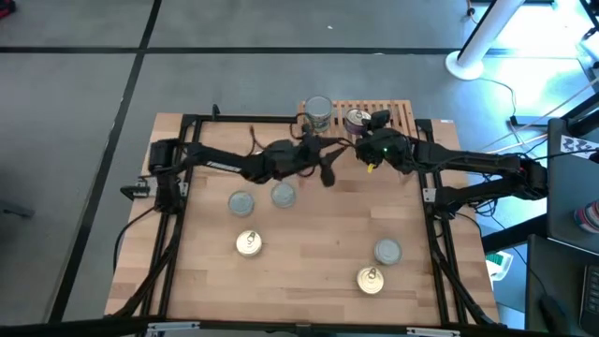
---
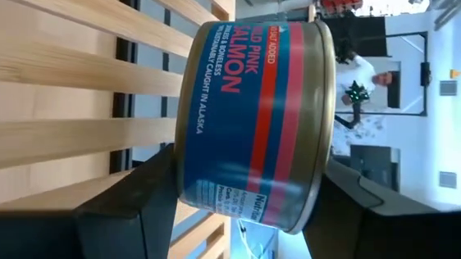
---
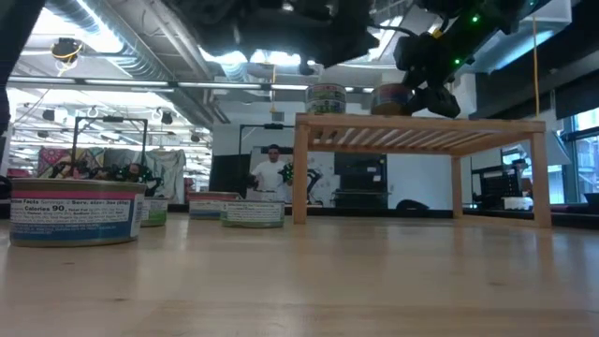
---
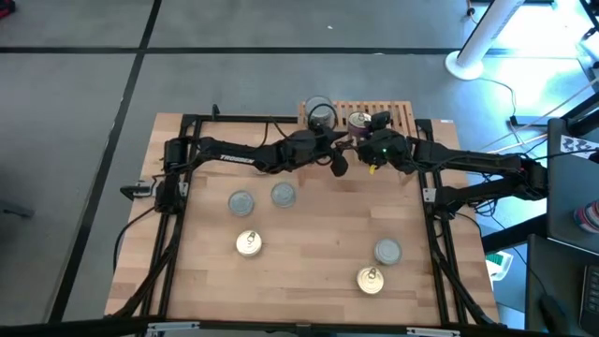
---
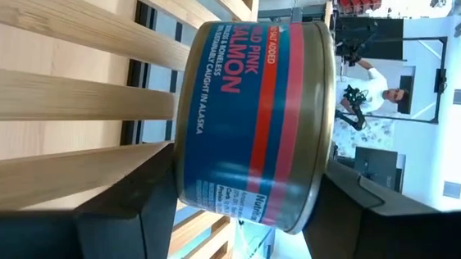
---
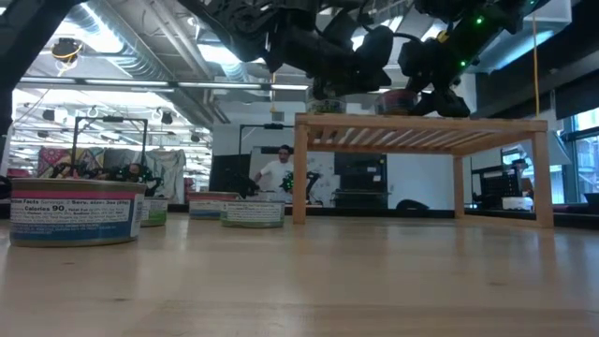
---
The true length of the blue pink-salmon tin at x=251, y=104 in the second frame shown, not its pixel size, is 75 mm.
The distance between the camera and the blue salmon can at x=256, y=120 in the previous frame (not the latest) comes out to 81 mm.
